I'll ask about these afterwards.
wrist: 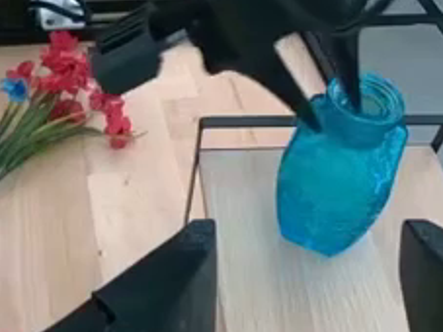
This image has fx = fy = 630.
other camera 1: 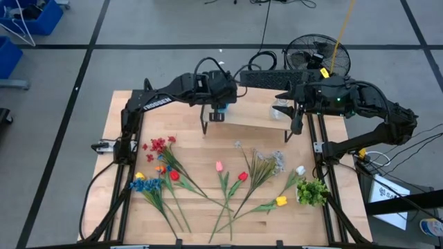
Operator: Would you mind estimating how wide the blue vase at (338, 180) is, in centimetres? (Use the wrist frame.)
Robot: 6.6
